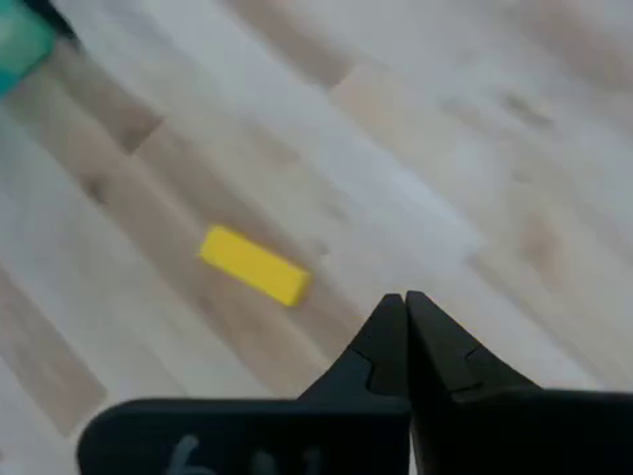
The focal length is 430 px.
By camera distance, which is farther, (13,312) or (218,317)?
(13,312)

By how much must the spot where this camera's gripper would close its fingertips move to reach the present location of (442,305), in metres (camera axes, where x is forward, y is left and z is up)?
(0.162, -0.061, -0.024)

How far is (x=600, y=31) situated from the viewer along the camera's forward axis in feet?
0.863

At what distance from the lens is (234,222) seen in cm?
30.8

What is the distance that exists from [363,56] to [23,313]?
315mm

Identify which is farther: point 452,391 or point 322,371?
point 322,371

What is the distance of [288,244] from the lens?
0.298 metres

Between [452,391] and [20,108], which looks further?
[20,108]

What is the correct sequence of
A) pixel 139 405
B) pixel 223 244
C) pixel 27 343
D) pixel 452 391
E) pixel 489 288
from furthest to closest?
pixel 27 343 > pixel 223 244 > pixel 489 288 > pixel 452 391 > pixel 139 405

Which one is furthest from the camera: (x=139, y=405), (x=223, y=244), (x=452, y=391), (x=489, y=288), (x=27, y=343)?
(x=27, y=343)

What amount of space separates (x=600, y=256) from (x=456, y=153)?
11.0 centimetres

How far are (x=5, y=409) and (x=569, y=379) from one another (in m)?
0.394

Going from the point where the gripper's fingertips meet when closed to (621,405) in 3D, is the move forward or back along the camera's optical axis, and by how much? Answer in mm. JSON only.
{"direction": "back", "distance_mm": 75}

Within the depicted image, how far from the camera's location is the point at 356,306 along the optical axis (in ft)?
0.926

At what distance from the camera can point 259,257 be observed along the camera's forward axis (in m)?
0.293

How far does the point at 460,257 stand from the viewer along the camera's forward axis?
0.270 meters

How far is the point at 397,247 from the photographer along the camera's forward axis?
0.919 feet

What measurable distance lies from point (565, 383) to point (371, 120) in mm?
209

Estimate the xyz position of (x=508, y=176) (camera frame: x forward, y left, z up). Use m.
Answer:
(0.268, -0.124, 0.040)

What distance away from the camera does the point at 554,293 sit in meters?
0.254

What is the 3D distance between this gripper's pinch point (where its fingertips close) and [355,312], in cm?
17.7

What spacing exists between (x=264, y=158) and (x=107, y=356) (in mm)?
181

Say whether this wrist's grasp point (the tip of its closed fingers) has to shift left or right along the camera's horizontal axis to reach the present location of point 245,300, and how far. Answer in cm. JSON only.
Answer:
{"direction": "left", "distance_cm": 6.8}

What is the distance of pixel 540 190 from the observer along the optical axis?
262mm

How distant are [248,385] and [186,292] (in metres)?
0.078

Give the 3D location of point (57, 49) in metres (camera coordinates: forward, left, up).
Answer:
(0.359, 0.205, 0.149)

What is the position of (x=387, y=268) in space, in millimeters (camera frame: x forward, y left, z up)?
(280, -47, -20)
